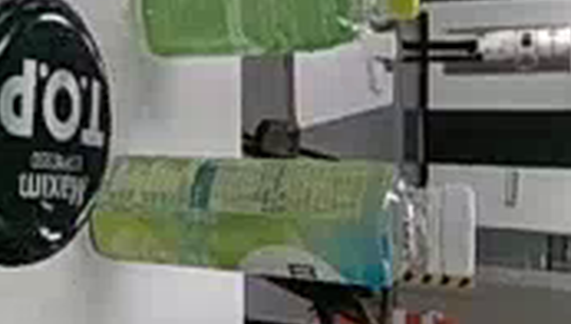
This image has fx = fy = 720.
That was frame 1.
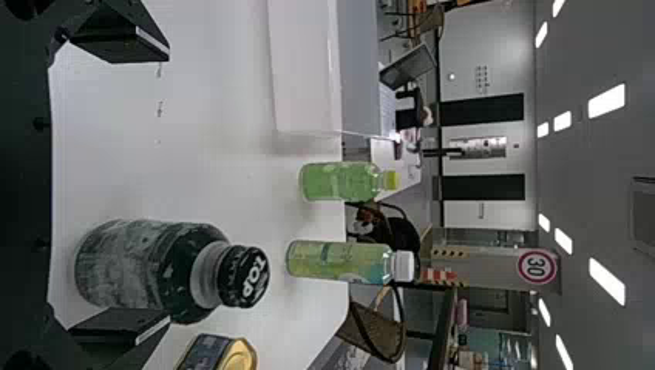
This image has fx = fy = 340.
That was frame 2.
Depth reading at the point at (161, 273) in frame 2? 192 mm.
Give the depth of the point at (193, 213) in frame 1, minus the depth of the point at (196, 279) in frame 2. 140 mm.
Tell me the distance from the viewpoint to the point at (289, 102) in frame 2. 445 mm.
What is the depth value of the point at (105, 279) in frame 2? 207 mm.
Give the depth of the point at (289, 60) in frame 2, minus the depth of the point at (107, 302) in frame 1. 59 mm.
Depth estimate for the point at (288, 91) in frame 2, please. 443 mm.
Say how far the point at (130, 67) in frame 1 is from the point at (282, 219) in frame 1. 134 mm.
